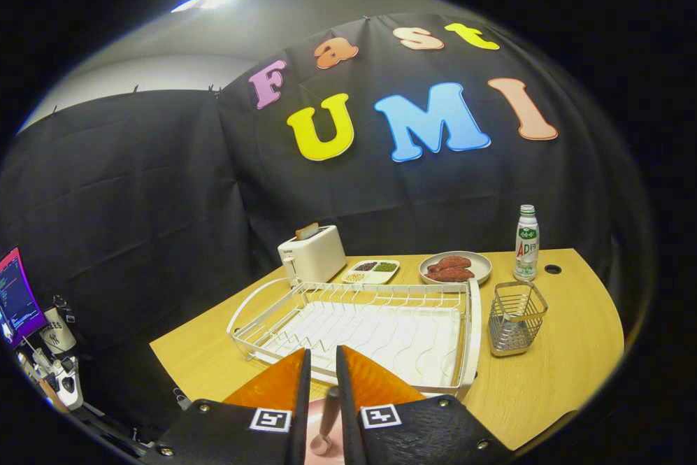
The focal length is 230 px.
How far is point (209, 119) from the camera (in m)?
0.940
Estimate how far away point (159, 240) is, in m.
0.838
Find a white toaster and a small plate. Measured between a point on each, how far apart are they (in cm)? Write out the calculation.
White toaster: at (312, 257), depth ≈ 64.5 cm
Small plate: at (372, 276), depth ≈ 65.2 cm
Offset in the image plane ≈ 18.3 cm
Depth offset = 65.2 - 64.5 = 0.7 cm
Total distance = √(offset in the image plane² + depth offset²) = √(18.3² + 0.7²) = 18.3 cm
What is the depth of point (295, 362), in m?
0.122
